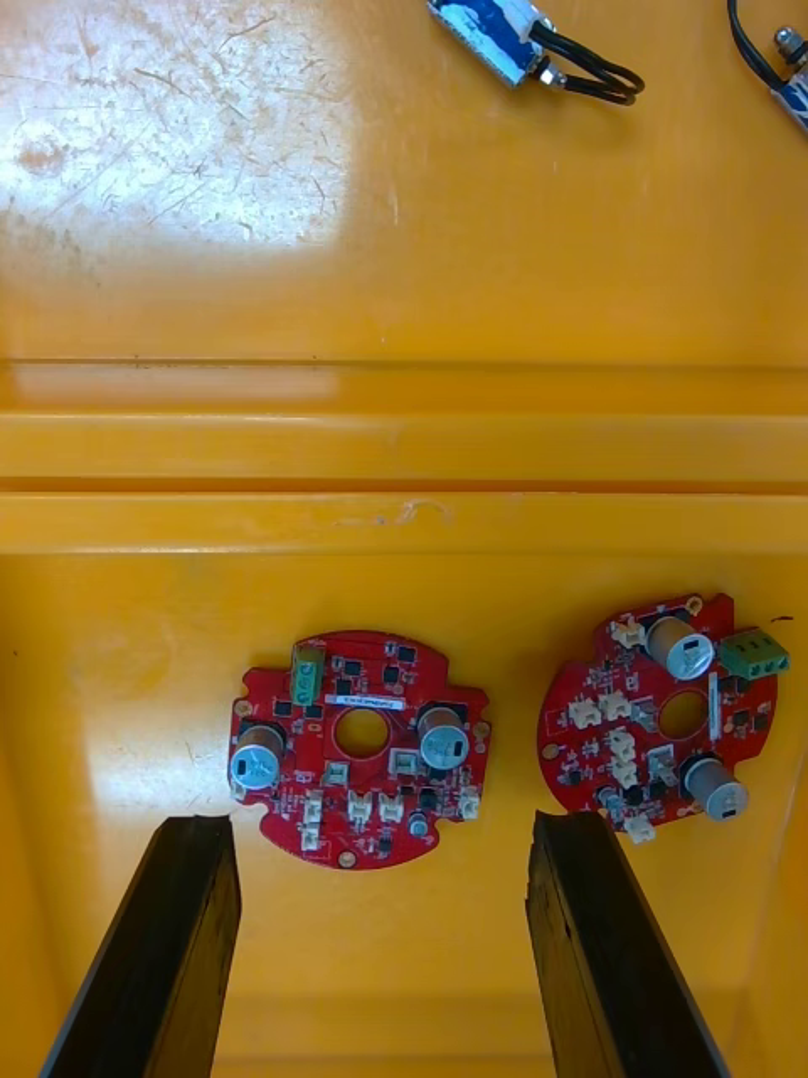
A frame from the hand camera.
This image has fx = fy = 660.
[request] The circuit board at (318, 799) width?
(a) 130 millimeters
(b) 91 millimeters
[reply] (b) 91 millimeters
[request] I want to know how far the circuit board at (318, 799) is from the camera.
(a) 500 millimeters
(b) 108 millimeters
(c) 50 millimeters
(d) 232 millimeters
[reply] (d) 232 millimeters
